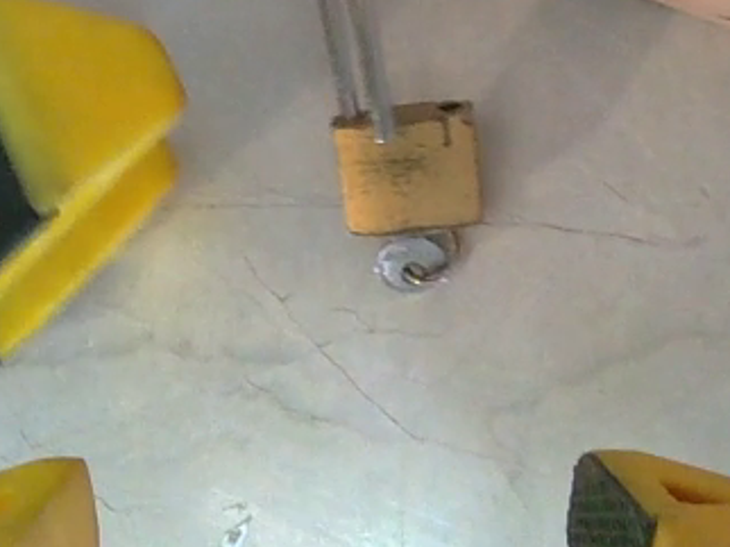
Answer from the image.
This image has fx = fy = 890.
Tell me whether the padlock @ column 406, row 155 sits left of the fingers. True or false? -> false
how far do I still have to push forward to be even with the padlock @ column 406, row 155 -> It's 101 millimeters.
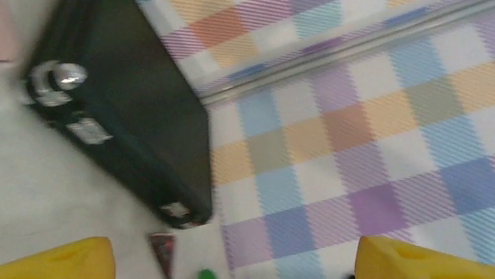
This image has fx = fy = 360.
Tell me whether the black case @ column 101, row 78 sits left of the fingers. True or false? -> true
how far do I still have to push forward to be even with the black case @ column 101, row 78 -> It's 234 millimeters.
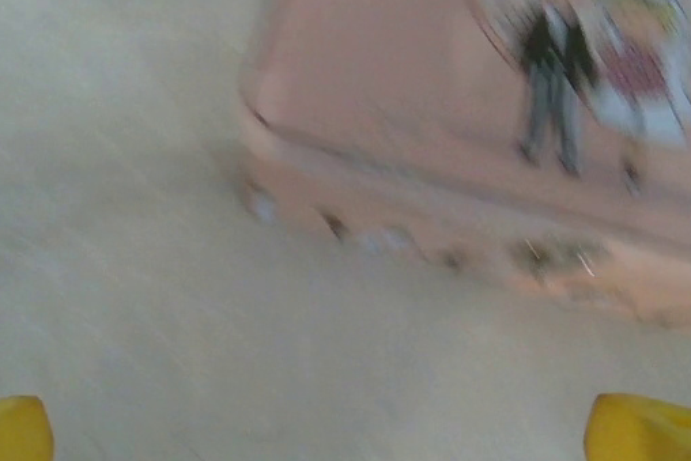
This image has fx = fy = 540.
Tell me whether the pink box @ column 502, row 89 sits left of the fingers. True or false? -> false
how far do I still have to push forward to be even with the pink box @ column 502, row 89 -> It's 116 millimeters.
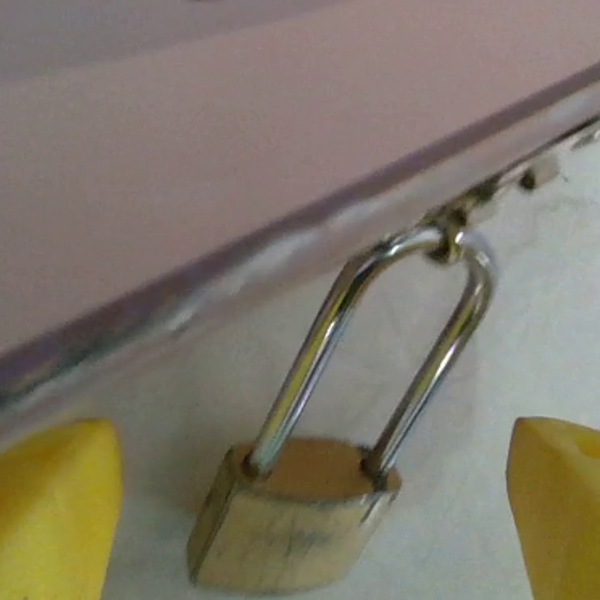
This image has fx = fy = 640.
Tell me whether the silver shackle @ column 449, row 244 sits left of the fingers. True or false? -> false
